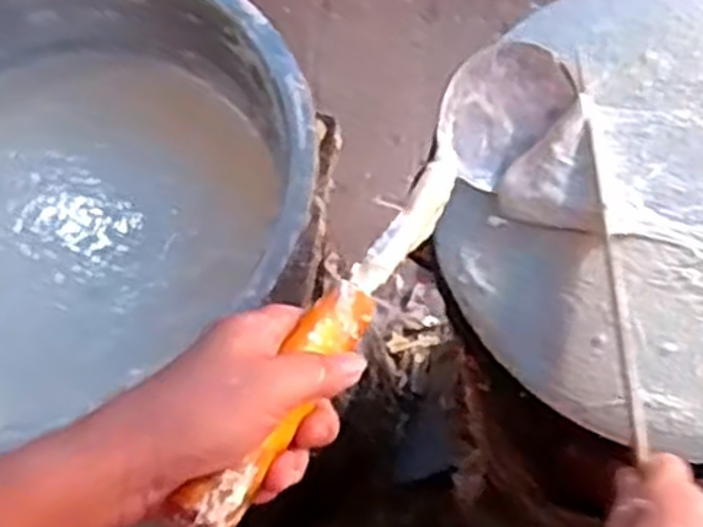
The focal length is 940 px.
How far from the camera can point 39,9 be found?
1.01 m

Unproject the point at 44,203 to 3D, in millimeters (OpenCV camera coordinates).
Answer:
(-285, -55, 986)

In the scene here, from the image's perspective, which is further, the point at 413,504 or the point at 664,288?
the point at 413,504

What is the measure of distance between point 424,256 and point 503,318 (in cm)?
7.4

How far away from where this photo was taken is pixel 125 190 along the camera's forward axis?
100.3 centimetres

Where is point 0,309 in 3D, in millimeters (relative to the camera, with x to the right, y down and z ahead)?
(-308, 45, 935)

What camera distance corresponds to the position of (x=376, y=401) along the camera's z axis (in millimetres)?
1275

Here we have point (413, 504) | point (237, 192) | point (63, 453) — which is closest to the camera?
point (63, 453)

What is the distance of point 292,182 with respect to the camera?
831mm

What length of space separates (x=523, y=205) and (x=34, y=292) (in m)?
0.52

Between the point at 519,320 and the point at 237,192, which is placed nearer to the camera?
the point at 519,320

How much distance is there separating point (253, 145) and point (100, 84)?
17.3cm

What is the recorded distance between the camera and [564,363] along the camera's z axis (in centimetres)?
55.6

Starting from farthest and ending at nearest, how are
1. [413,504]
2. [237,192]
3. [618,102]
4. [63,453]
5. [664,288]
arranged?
[413,504] → [237,192] → [618,102] → [664,288] → [63,453]

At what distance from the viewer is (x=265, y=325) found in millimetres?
427

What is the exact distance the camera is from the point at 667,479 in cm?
45.4

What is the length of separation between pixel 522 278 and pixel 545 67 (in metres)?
0.14

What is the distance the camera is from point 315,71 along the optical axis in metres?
1.75

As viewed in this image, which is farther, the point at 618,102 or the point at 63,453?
the point at 618,102

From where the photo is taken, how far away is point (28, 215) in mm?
982

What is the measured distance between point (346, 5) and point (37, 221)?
110.7 cm

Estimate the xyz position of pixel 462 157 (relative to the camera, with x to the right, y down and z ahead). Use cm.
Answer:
(7.3, -6.7, 59.7)

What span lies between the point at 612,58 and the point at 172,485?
43.5 cm
